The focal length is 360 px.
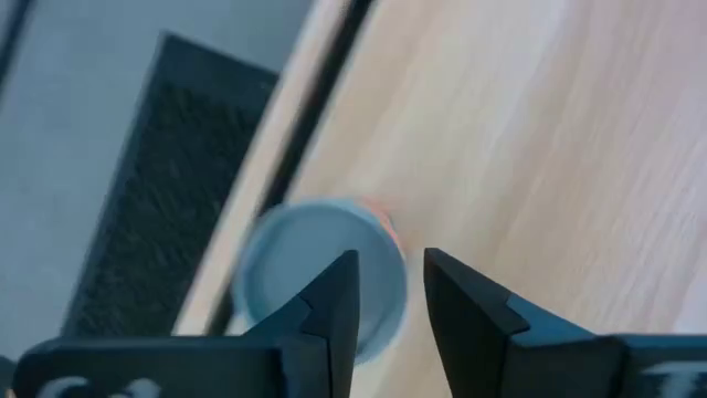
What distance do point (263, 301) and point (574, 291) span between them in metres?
0.136

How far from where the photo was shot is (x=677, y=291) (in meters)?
0.155

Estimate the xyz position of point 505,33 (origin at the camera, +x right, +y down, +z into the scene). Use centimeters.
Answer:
(6.7, -7.6, 15.9)

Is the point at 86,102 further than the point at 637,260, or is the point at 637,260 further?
the point at 86,102

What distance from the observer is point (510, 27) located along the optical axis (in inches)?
6.26

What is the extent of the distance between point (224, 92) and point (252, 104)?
7.7cm

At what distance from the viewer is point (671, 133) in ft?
0.498

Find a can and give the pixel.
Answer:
[304, 265]

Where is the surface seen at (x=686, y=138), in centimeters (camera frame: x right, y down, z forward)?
(14.1, -2.7, 15.1)

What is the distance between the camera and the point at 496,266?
0.538 feet

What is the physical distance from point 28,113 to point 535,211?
127.4 centimetres

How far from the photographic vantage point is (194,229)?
861 mm

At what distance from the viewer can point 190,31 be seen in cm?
88.7

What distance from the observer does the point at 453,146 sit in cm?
16.5

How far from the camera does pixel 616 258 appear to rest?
6.20 inches

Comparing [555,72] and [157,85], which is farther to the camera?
[157,85]

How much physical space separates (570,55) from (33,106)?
1.264m

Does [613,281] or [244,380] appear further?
[613,281]
